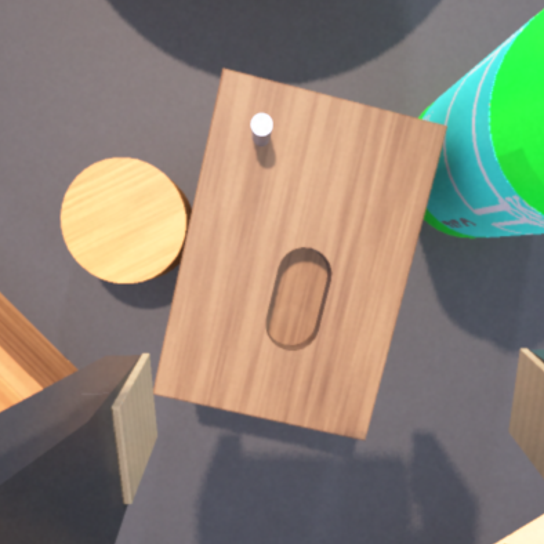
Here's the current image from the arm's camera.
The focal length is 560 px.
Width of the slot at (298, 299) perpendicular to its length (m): 0.016 meters
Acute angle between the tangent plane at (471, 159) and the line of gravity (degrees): 0°
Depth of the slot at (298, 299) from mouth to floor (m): 0.010 meters
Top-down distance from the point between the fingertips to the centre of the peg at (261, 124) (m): 0.060 meters
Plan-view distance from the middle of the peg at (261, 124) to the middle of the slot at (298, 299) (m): 0.047 meters
